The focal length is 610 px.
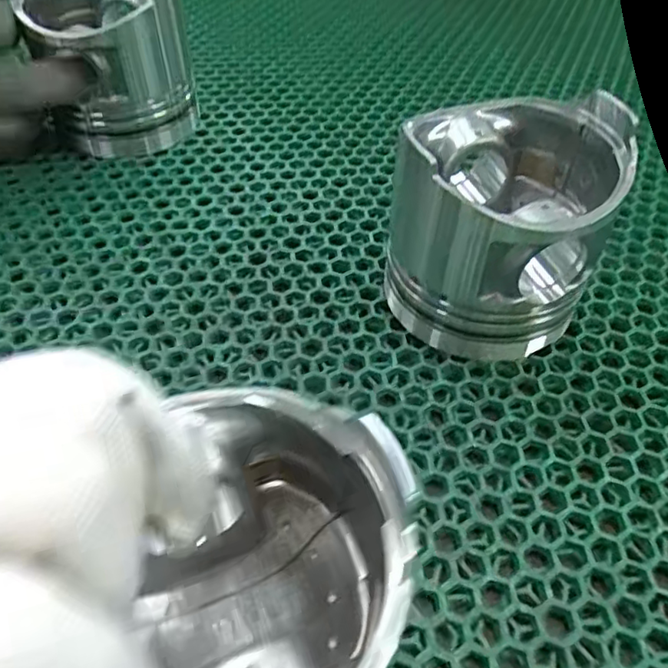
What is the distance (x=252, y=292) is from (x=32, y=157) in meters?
0.170

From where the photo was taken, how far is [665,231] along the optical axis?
0.327 m

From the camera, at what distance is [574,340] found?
0.903ft

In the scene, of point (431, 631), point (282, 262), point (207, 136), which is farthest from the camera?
point (207, 136)

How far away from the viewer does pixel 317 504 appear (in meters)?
0.181

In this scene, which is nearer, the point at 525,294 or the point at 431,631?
the point at 431,631

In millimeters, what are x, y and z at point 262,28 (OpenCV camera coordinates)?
(-57, -242, 483)

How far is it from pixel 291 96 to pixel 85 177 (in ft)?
0.489

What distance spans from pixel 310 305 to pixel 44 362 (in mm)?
161

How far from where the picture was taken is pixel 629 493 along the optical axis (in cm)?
22.7

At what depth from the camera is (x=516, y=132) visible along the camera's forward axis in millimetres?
277

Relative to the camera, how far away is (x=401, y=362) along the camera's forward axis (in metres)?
0.266

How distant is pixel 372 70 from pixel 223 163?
0.494 feet

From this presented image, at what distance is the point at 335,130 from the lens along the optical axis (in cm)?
38.9

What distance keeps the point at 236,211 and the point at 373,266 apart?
8.4 cm

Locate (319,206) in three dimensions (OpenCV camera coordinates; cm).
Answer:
(-0.8, -7.1, 33.7)

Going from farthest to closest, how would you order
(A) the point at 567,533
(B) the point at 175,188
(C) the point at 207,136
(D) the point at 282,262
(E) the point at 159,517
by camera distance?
(C) the point at 207,136 > (B) the point at 175,188 > (D) the point at 282,262 > (A) the point at 567,533 > (E) the point at 159,517

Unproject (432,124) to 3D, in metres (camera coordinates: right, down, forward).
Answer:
(0.042, -0.089, 0.258)

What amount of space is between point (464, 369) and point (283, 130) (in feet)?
0.689

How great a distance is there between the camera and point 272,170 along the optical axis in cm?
35.8

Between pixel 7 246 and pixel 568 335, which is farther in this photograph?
pixel 7 246

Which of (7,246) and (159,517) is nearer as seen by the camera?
(159,517)

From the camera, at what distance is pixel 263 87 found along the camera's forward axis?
0.422 m
